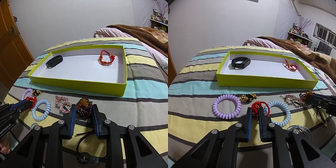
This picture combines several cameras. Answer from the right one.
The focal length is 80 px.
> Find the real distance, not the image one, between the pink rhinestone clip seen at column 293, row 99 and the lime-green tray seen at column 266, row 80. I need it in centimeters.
8 cm
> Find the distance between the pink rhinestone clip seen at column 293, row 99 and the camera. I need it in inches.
6 in
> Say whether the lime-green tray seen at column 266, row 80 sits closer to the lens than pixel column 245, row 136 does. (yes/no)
no
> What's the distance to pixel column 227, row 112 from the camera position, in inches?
5 in
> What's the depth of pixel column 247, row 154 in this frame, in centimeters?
8 cm
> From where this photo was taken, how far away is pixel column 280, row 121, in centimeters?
12 cm
